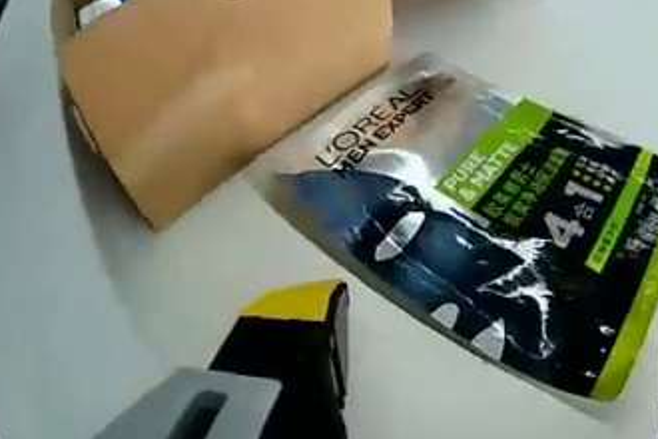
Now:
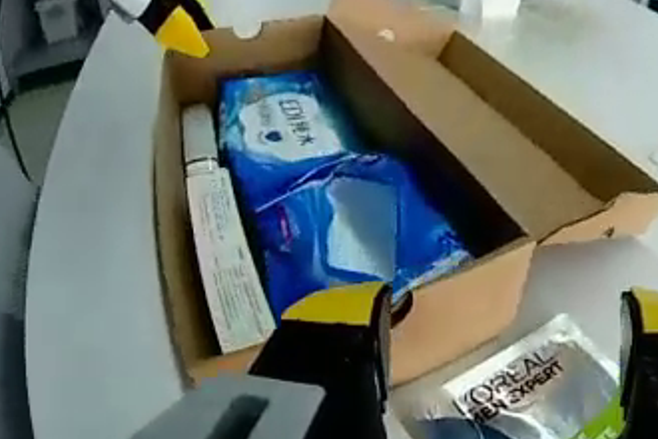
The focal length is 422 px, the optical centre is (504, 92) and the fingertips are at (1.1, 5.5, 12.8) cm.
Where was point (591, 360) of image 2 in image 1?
[470, 87]
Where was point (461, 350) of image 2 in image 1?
[321, 103]
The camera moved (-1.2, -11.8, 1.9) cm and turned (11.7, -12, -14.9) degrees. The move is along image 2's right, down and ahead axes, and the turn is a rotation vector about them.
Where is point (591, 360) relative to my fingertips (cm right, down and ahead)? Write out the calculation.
Match in image 1: (470, 87)
Lens distortion: too large to triangulate
Depth: about 21.2 cm
Right of the camera: about 5.1 cm
Down from the camera: about 16.0 cm
Offset = (right, down, depth) - fingertips = (5.1, 16.0, 21.2) - (1.1, 5.5, 12.8) = (4.0, 10.5, 8.4) cm
Between the fingers? no
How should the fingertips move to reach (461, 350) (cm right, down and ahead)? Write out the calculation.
Match in image 1: (321, 103)
Lens distortion: too large to triangulate
Depth: about 19.7 cm
Right of the camera: about -2.3 cm
Down from the camera: about 13.9 cm
Offset = (right, down, depth) - fingertips = (-2.3, 13.9, 19.7) - (1.1, 5.5, 12.8) = (-3.4, 8.4, 6.9) cm
Between the fingers? no
